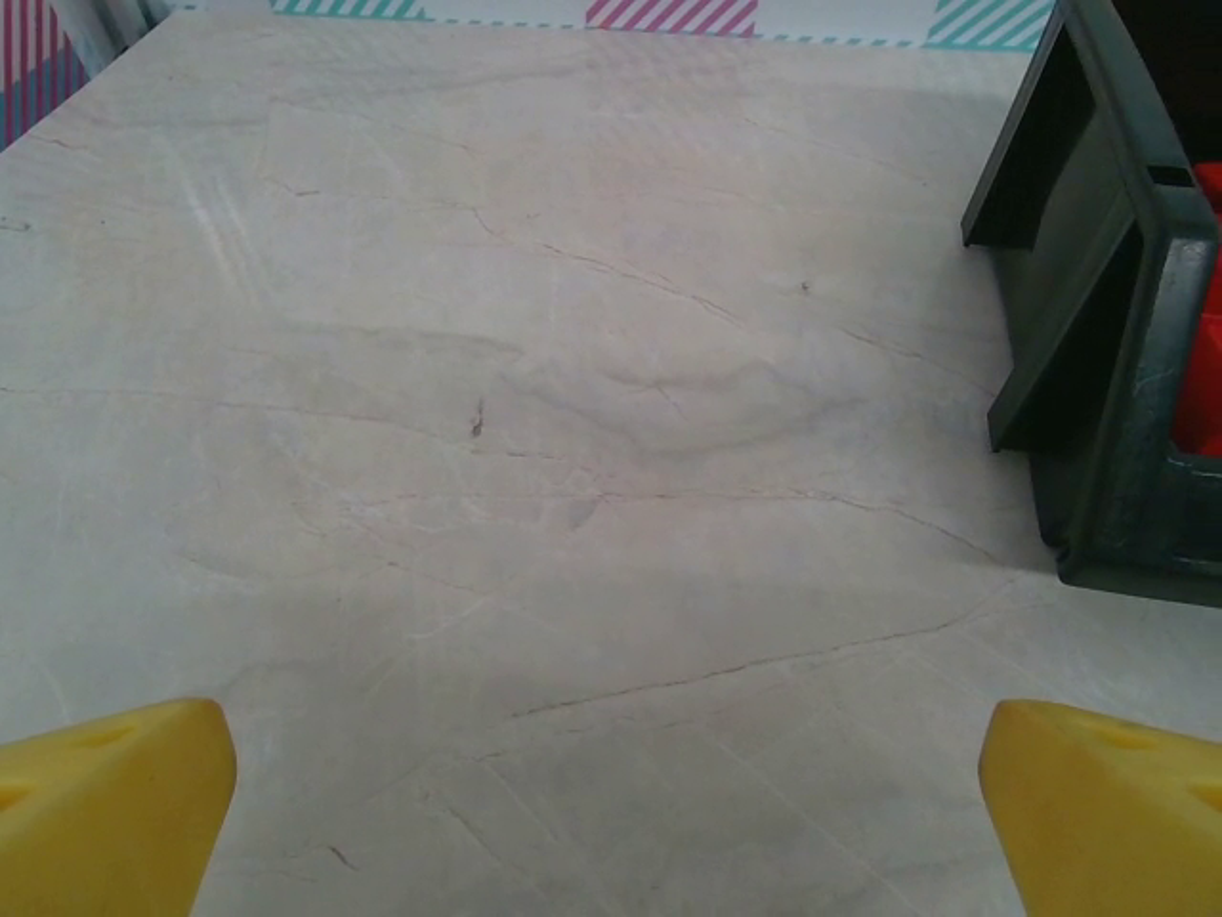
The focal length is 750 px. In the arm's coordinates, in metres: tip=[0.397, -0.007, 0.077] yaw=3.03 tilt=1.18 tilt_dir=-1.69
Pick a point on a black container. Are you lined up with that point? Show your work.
Black container: pixel (1096, 113)
Where the gripper would land if lowered vertically: (600, 865)
Error right in the image ~ 0.116 m
Error up in the image ~ 0.139 m
Image right, in the arm's axes = (cos(yaw), sin(yaw)) = (cos(3.03), sin(3.03)) = (-0.994, 0.111)
Image up, in the arm's axes = (-sin(yaw), cos(yaw)) = (-0.111, -0.994)
Move = error right * image right + error up * image up = 0.116 * (-0.994, 0.111) + 0.139 * (-0.111, -0.994) = (-0.131, -0.125) m
Goal = tip + move = (0.397, -0.007) + (-0.131, -0.125) = (0.266, -0.132) m
Length of the move = sqrt((-0.131)**2 + (-0.125)**2) = 0.181 m
Lined up (within 0.02 m)? 0.181 >= 0.02, so no
